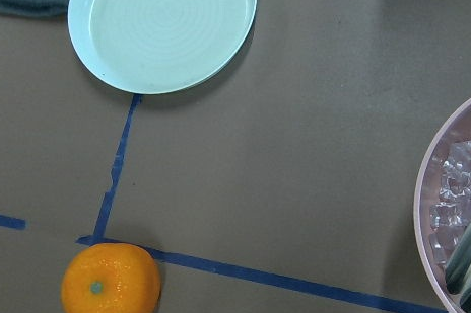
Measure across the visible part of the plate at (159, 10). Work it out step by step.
Real span ≈ 18.5 cm
Endpoints: (68, 10), (255, 10)
Apparent span = 255 - 68 = 187 px
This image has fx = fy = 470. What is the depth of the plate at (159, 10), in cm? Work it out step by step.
Depth = focal length · real span / apparent span = 470 · 18.5 / 187 = 46.5 cm
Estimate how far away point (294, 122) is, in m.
0.43
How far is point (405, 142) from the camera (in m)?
0.41
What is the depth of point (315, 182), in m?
0.41
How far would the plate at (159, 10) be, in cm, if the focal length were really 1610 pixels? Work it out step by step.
Depth = focal length · real span / apparent span = 1610 · 18.5 / 187 = 159.3 cm
